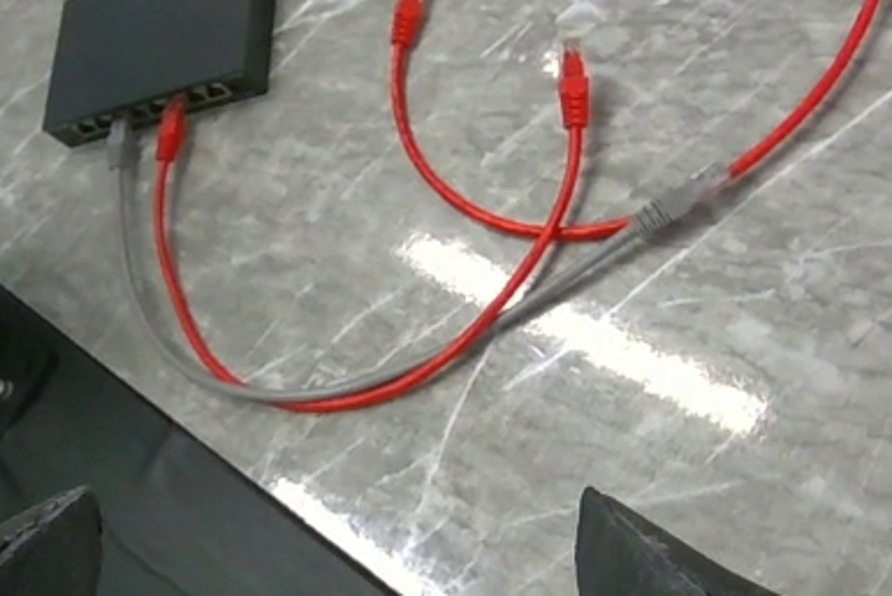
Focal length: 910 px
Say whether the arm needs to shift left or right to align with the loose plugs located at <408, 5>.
Right.
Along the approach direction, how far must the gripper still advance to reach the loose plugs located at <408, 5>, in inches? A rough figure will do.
15 inches from the fingertips.
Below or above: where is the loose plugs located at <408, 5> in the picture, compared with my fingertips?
In the picture, the loose plugs located at <408, 5> is above the fingertips.
